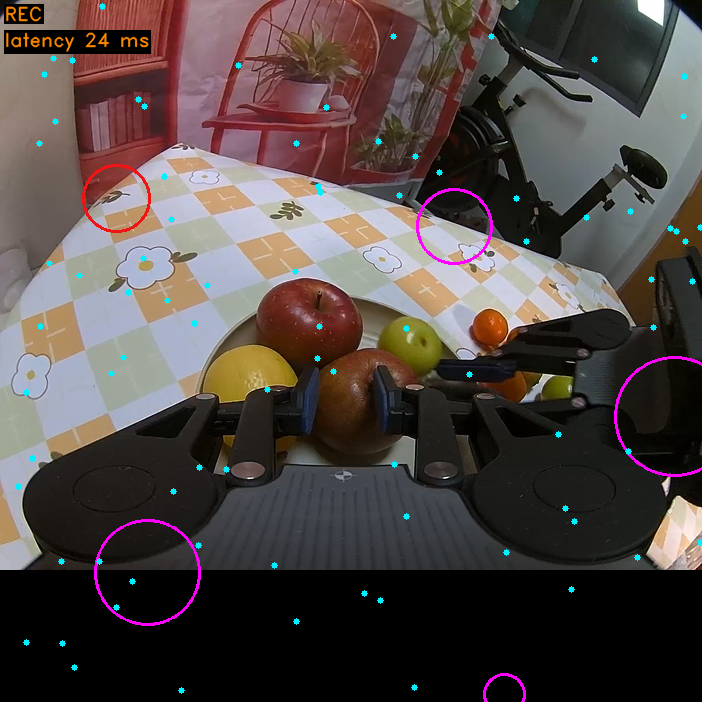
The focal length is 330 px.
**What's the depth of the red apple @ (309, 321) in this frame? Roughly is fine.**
19 centimeters

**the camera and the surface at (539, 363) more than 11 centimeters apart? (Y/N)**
Y

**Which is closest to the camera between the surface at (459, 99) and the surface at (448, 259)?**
the surface at (448, 259)

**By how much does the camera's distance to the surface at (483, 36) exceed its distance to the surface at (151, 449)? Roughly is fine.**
79 centimeters

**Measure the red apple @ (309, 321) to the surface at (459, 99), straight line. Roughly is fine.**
126 centimeters

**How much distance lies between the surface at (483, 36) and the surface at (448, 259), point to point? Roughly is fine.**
110 centimeters

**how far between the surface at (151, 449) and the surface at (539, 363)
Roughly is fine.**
22 centimeters

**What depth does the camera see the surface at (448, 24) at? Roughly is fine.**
74 centimeters

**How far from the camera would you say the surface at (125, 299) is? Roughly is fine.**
22 centimeters

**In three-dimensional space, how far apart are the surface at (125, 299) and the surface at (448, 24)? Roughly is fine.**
114 centimeters

